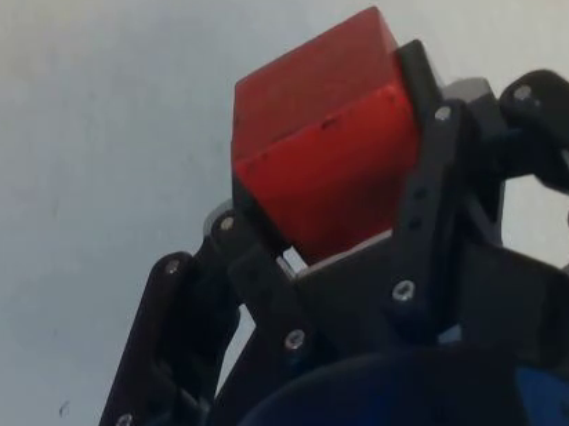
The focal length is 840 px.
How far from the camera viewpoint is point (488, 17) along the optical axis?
422mm

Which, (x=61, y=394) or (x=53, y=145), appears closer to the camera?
(x=53, y=145)

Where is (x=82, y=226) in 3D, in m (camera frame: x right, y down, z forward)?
(-0.115, 0.008, 0.472)

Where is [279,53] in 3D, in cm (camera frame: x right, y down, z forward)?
(-0.3, -7.9, 42.0)

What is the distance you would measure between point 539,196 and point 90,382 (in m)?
0.307

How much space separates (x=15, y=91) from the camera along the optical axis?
416 millimetres

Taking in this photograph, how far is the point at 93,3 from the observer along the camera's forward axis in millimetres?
393

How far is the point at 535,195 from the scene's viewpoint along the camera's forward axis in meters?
0.497

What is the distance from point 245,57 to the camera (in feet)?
1.376

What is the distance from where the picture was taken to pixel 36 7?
1.284ft

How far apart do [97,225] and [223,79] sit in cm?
11.6

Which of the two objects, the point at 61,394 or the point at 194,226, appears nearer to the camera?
the point at 194,226

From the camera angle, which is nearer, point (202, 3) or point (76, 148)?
point (202, 3)

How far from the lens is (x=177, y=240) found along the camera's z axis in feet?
1.596

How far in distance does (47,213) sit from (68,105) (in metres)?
0.071

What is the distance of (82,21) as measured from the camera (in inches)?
15.66

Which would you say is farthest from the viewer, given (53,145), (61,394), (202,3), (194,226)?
(61,394)

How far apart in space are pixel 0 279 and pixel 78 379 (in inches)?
3.91

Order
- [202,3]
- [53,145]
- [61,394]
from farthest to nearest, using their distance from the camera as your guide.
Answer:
[61,394] → [53,145] → [202,3]

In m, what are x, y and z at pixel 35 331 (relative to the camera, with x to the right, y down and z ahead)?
(-0.156, 0.074, 0.518)

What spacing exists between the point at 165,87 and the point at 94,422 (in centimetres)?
27.0

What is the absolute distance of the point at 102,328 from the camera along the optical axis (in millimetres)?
523

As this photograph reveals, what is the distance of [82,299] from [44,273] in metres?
0.030
